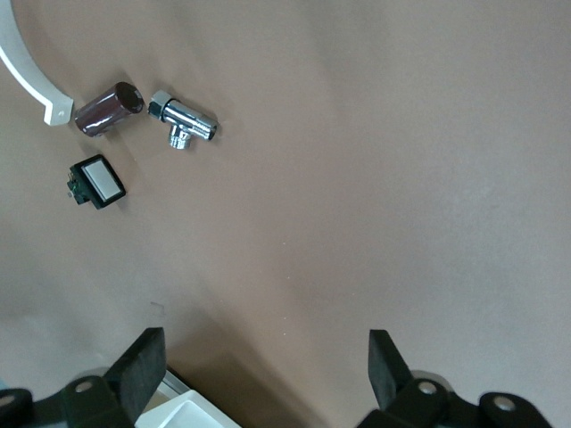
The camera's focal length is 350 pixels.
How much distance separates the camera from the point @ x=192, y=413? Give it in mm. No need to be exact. 363 millimeters.
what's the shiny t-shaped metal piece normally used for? joining pipes or hoses
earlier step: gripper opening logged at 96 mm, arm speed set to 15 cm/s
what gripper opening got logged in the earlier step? the gripper opening was logged at 96 mm.
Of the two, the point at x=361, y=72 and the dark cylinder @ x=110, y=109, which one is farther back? The dark cylinder @ x=110, y=109.
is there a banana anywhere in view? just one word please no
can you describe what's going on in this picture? a few small items sit on a plain beige surface near the top left: a dark brown cylinder, a shiny chrome t-shaped fitting, a small black square part with a grey face, and part of a white curved piece. two black gripper fingers come in from the bottom, and part of a white container shows between them. most of the surface is empty.
